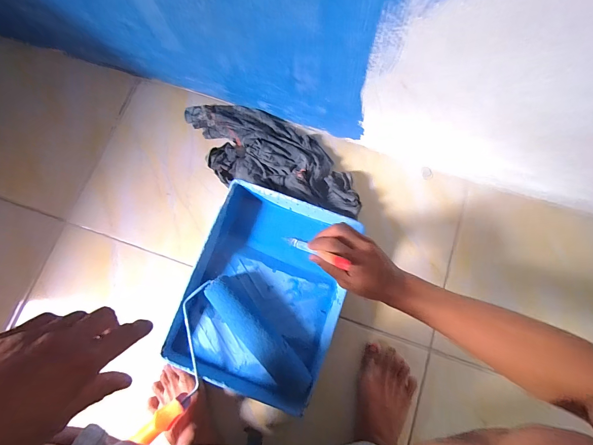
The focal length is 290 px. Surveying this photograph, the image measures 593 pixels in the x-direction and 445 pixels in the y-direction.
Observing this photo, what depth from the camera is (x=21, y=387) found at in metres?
0.178

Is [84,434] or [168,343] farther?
[168,343]

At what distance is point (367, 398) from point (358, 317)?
139 mm

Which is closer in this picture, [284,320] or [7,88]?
[284,320]

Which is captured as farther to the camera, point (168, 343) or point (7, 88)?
point (7, 88)

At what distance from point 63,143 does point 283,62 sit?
66.3 cm

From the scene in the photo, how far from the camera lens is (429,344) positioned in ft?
1.831

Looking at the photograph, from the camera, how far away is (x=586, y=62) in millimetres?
588

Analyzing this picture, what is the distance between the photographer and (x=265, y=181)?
1.958 ft

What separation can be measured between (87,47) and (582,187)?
1099 millimetres

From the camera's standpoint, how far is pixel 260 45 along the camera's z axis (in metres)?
0.463

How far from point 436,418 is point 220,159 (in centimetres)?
64.1

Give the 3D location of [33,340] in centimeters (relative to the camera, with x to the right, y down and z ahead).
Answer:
(-18.1, 8.1, 20.2)

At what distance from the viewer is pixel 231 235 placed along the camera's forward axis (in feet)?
1.916

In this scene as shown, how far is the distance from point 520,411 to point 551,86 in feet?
2.171

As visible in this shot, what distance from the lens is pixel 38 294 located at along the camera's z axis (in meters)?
0.574

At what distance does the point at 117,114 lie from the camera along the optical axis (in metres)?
0.644

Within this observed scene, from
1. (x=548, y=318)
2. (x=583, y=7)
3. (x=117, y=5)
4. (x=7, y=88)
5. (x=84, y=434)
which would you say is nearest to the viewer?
(x=84, y=434)

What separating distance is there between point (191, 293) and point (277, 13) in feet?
1.503

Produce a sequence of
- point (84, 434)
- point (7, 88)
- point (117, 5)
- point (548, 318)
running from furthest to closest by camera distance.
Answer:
point (7, 88)
point (548, 318)
point (117, 5)
point (84, 434)

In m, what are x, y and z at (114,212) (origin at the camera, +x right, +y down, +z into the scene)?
(-0.370, -0.020, 0.595)

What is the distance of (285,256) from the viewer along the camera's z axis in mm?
573

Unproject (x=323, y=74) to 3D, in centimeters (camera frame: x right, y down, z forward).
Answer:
(4.4, -24.5, 48.0)
